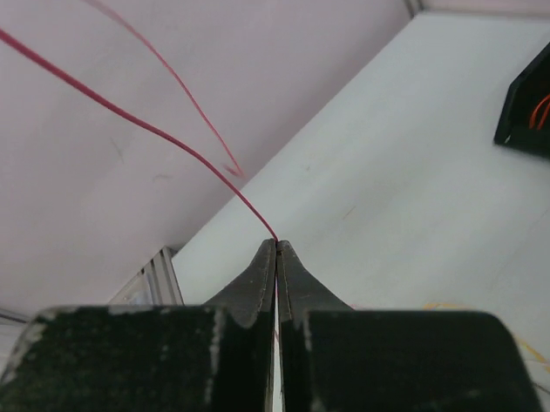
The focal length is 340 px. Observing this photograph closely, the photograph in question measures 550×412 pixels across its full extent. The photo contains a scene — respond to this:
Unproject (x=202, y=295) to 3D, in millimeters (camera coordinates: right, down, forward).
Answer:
(-125, 155, 587)

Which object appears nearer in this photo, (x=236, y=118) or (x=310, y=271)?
(x=310, y=271)

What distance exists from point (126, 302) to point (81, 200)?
0.24 metres

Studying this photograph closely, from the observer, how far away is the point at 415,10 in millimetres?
684

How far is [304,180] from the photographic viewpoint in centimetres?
59.1

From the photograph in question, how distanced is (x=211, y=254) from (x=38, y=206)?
0.31m

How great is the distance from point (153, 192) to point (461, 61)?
58.4 centimetres

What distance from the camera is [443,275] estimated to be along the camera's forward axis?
37.0 cm

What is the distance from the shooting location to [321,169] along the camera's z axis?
58.2 centimetres

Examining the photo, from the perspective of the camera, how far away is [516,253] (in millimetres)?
340

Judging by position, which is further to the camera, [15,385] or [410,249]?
[410,249]

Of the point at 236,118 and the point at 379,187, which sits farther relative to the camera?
the point at 236,118

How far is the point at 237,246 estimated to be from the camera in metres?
0.60

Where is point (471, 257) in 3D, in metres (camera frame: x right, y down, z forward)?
(0.213, 0.056, 0.363)

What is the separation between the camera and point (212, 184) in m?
0.71

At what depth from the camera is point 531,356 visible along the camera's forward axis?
0.29m

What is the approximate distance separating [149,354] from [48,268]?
762 mm

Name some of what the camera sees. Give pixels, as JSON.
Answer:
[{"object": "red cable", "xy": [128, 117]}]
